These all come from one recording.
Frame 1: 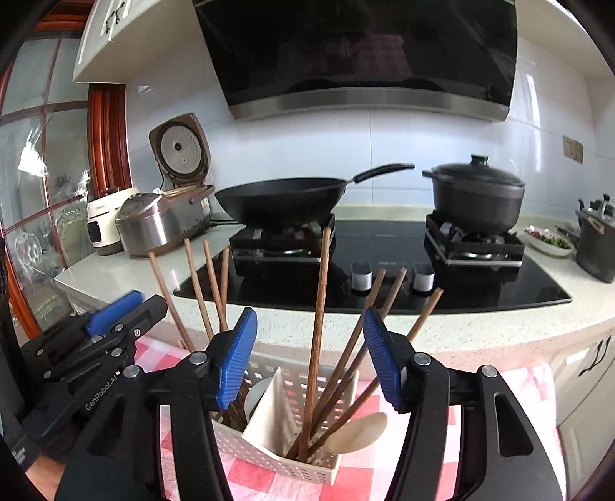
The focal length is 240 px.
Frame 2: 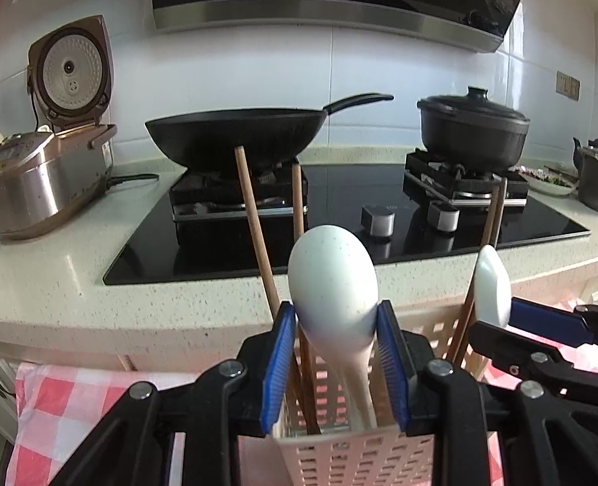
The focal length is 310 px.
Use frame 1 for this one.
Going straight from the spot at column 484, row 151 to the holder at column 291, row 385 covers thirty-five inches.
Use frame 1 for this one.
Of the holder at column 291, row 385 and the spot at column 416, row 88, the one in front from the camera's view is the holder at column 291, row 385.
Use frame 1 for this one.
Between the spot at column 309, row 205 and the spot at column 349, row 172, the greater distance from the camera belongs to the spot at column 349, row 172.
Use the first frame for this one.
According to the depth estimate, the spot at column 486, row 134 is twenty-three inches from the camera.
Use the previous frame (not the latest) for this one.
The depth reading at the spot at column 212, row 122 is thirty inches.
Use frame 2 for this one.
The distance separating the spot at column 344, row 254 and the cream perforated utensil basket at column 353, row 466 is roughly five inches.
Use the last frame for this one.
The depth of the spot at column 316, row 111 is twenty inches.
